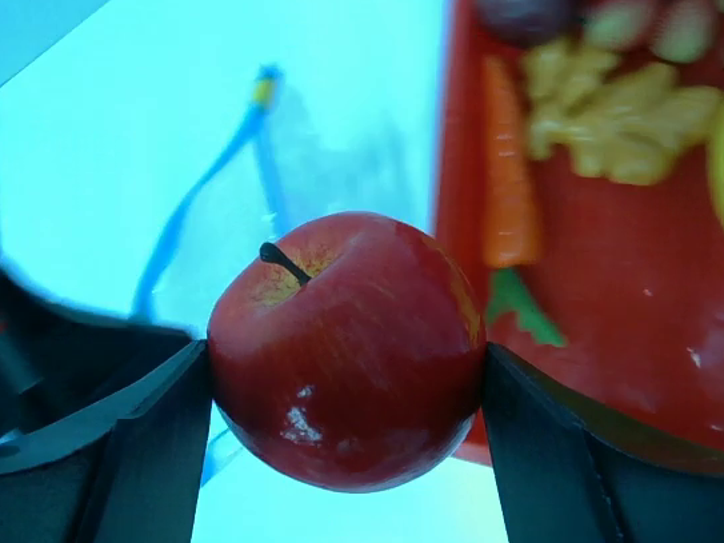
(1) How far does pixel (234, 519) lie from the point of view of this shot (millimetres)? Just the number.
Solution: 527
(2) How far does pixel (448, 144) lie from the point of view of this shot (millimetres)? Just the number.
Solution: 340
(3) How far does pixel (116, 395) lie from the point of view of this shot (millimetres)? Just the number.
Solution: 101
